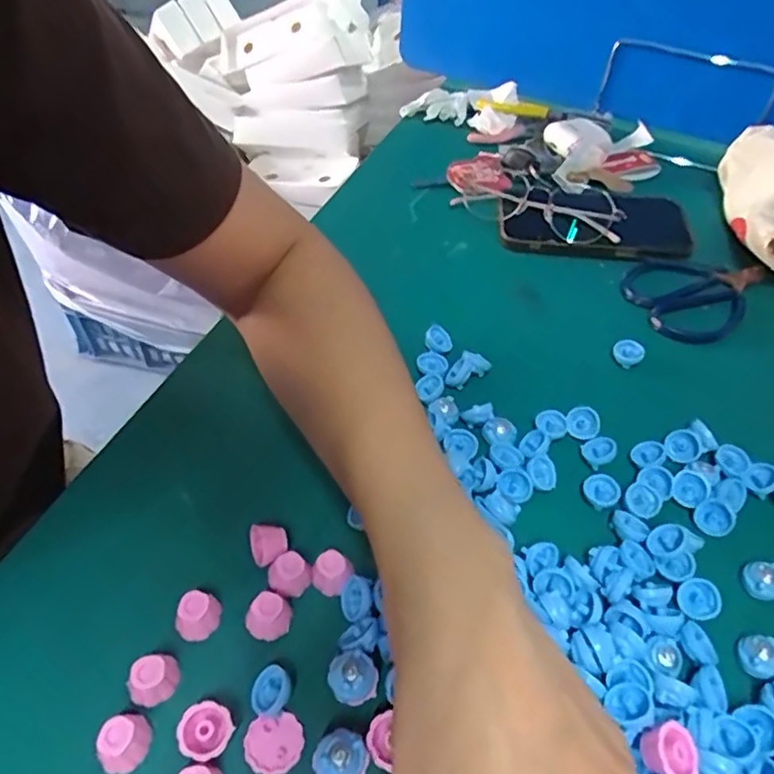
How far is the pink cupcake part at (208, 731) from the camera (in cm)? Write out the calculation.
Edges: (205, 700), (205, 762)
Actual size: about 2.5 cm
Apparent size = 762 - 700 = 62 px
Focal length: about 620 px
Distance from the camera = focal length * actual size / apparent size = 620 * 2.5 / 62 = 25.0 cm
